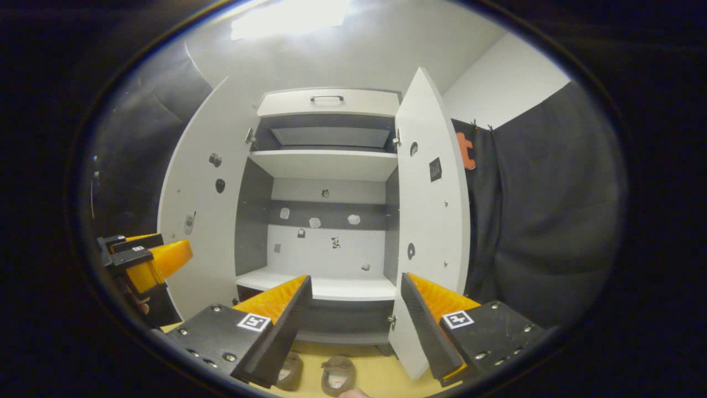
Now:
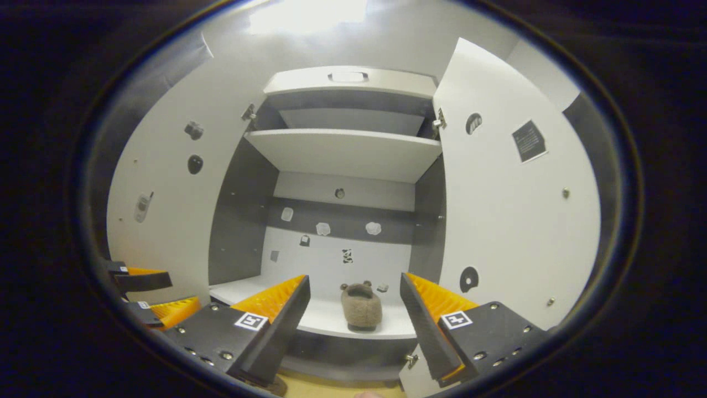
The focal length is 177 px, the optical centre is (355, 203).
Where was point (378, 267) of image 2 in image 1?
[361, 249]
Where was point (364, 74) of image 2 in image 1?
[340, 97]
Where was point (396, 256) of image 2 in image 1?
[374, 239]
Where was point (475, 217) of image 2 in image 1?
[412, 212]
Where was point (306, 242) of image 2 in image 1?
[302, 234]
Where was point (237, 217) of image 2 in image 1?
[248, 220]
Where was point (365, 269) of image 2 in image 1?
[350, 252]
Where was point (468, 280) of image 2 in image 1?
[410, 251]
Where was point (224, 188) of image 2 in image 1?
[239, 199]
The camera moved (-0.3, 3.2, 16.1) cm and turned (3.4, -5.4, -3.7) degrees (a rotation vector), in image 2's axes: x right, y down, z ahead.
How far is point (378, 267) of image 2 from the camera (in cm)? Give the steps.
Match in image 1: (361, 249)
Lens distortion: too large to triangulate
Depth ≈ 53.3 cm
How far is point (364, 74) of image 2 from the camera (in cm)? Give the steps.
Match in image 1: (340, 97)
Lens distortion: too large to triangulate
Depth ≈ 38.2 cm
